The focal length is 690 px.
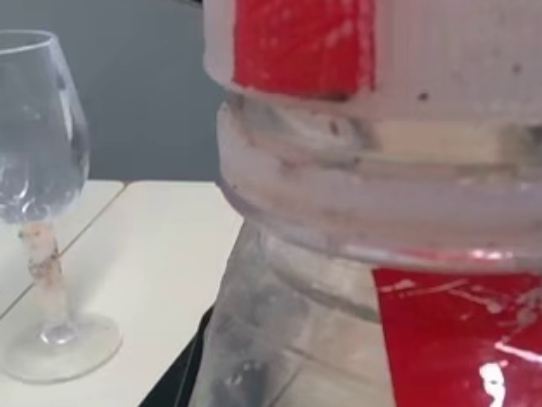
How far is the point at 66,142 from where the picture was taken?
0.365m

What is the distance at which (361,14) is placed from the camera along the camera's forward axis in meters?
0.059

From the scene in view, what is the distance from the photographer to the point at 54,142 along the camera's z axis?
360mm

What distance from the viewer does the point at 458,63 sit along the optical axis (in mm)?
58

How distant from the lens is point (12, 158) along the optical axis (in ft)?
1.158

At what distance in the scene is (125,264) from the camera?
1.713 ft

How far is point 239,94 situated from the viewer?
69mm

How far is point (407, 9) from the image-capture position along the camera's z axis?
0.058m
